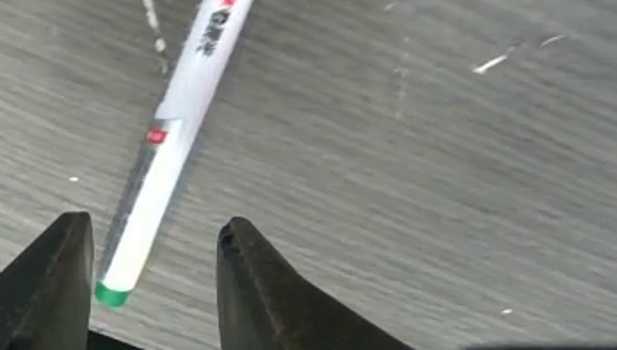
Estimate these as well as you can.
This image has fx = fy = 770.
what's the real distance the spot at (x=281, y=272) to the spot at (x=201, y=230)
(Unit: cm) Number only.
8.5
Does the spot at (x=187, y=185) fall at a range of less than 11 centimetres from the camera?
nope
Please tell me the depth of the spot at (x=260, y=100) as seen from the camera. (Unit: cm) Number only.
17.3
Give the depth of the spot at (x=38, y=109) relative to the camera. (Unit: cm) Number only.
17.1
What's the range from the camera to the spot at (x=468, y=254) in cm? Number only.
20.0
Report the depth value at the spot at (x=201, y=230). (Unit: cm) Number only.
19.3
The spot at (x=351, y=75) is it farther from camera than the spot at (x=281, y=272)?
yep
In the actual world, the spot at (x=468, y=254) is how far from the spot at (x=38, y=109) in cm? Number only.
11.0
